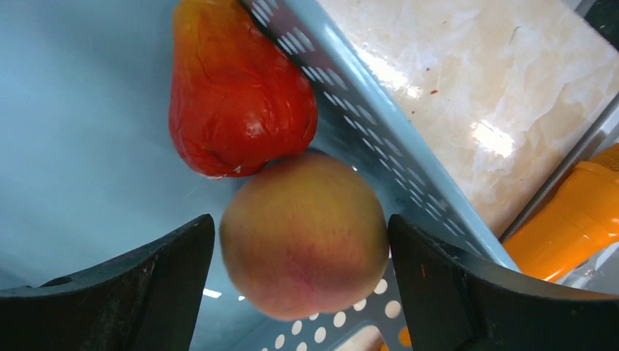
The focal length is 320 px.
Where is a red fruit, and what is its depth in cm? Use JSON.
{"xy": [244, 115], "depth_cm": 10.6}
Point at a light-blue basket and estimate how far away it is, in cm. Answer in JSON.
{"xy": [93, 170], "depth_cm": 16.1}
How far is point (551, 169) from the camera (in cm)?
20.7
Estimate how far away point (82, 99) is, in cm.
14.8
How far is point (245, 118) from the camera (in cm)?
10.6
